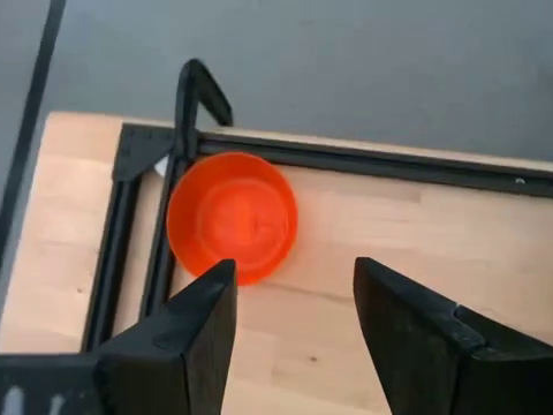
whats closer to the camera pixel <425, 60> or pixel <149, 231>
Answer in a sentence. For pixel <425, 60> versus pixel <149, 231>, closer to the camera is pixel <149, 231>.
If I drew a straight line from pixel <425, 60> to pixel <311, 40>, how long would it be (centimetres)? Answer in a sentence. The real-world distance between pixel <425, 60> and pixel <311, 40> is approximately 34.6 centimeters.
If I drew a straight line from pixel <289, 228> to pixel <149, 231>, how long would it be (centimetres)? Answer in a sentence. The segment joining pixel <289, 228> and pixel <149, 231> has a length of 14.0 centimeters.
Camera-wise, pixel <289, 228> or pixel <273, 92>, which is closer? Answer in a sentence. Weighing pixel <289, 228> against pixel <273, 92> for camera distance, the nearer is pixel <289, 228>.
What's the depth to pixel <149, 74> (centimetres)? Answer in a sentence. Seen from the camera, pixel <149, 74> lies at a depth of 125.9 centimeters.
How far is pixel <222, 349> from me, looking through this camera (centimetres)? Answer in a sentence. Seen from the camera, pixel <222, 349> lies at a depth of 8.8 centimeters.
